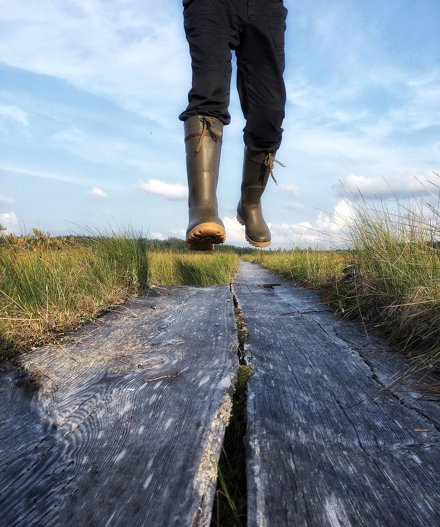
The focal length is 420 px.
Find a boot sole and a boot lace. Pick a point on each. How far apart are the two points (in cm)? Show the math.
Boot sole: at (205, 236), depth ≈ 113.2 cm
Boot lace: at (210, 130), depth ≈ 117.0 cm
Difference in the image plane ≈ 29.9 cm
Depth difference = 117.0 - 113.2 = 3.8 cm
Straight-line distance = √(difference in the image plane² + depth difference²) = √(29.9² + 3.8²) = 30.1 cm
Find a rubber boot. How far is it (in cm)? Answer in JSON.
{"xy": [203, 182], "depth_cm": 118.1}
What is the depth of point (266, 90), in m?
1.264
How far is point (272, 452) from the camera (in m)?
0.528
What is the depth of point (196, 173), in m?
1.180
